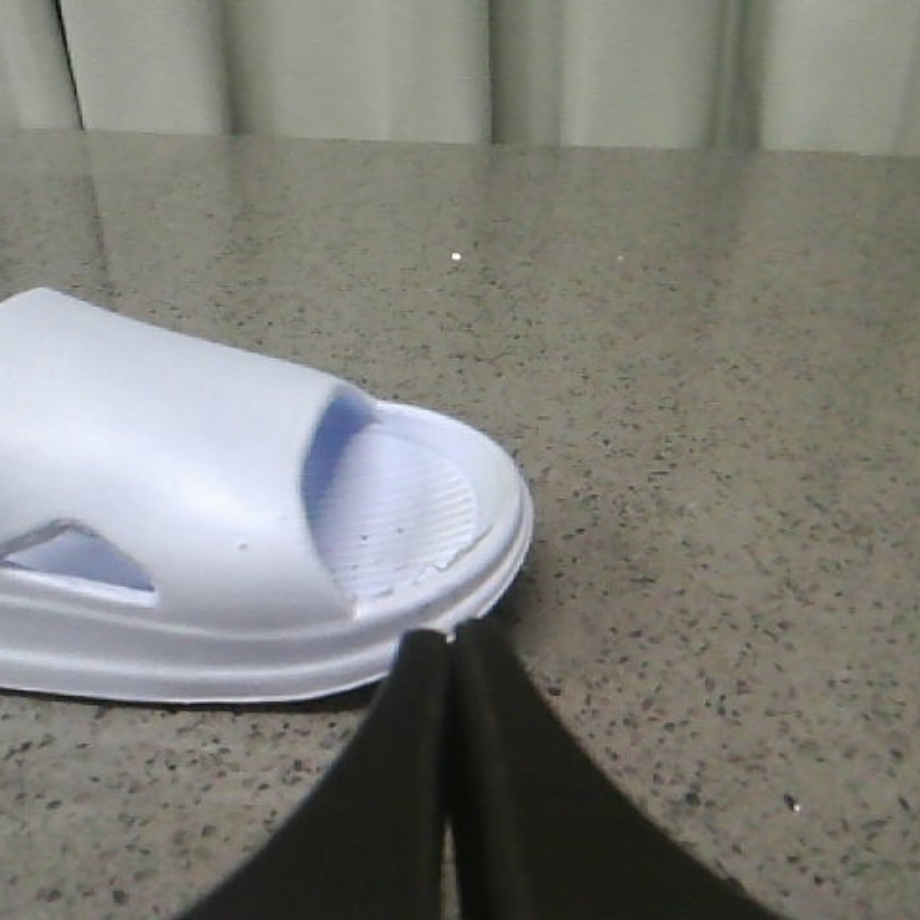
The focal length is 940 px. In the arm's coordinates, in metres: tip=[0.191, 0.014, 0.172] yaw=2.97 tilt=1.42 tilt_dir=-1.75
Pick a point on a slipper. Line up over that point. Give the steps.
Slipper: pixel (161, 499)
Spot straight below the gripper: below the picture
Error right in the picture ~ -0.056 m
Error up in the picture ~ 0.064 m
Picture right, in the arm's axes = (cos(yaw), sin(yaw)) = (cos(2.97), sin(2.97)) = (-0.985, 0.171)
Picture up, in the arm's axes = (-sin(yaw), cos(yaw)) = (-0.171, -0.985)
Move = error right * picture right + error up * picture up = -0.056 * (-0.985, 0.171) + 0.064 * (-0.171, -0.985) = (0.044, -0.073) m
New position = tip + move = (0.191, 0.014) + (0.044, -0.073) = (0.235, -0.059) m
Length of the move = sqrt(0.044**2 + (-0.073)**2) = 0.085 m
Lined up before the move (within 0.02 m)? 0.085 >= 0.02, so no
